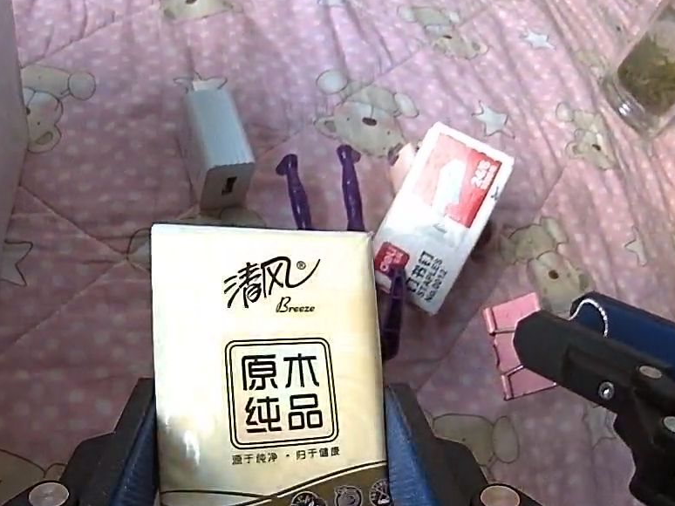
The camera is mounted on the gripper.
Before I do anything, I need to know how wide the red-and-white packet at 439,213 is. Measure in inches. Around 1.4 inches.
how long is the thing, the red-and-white packet at 439,213
Measure in inches. Around 2.4 inches.
Determine whether the pink binder clip at 517,382 or the red-and-white packet at 439,213 is closer to the camera. The pink binder clip.
